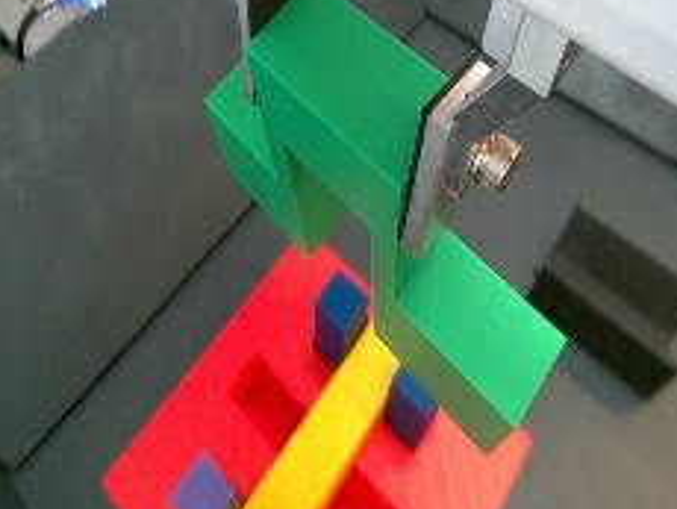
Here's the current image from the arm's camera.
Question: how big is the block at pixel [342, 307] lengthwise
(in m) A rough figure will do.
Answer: I'd put the block at pixel [342, 307] at 0.05 m.

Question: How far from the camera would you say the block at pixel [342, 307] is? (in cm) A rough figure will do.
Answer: Around 33 cm.

